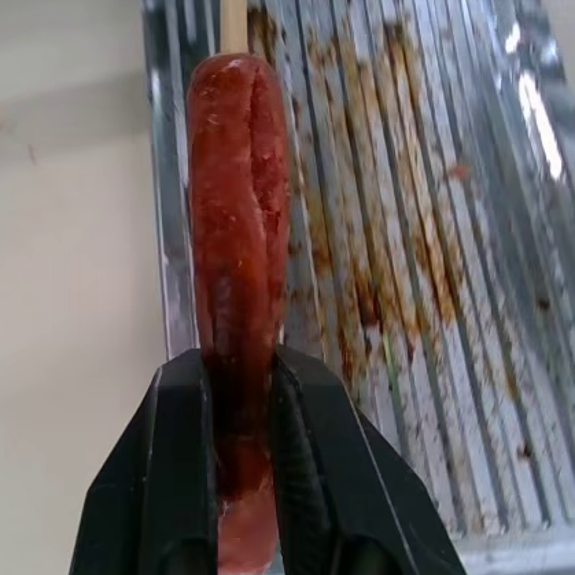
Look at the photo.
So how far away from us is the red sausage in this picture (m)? 0.088 meters or so.
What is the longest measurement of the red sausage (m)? Maybe 0.093 meters.
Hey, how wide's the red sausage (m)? Around 0.015 meters, I'd say.
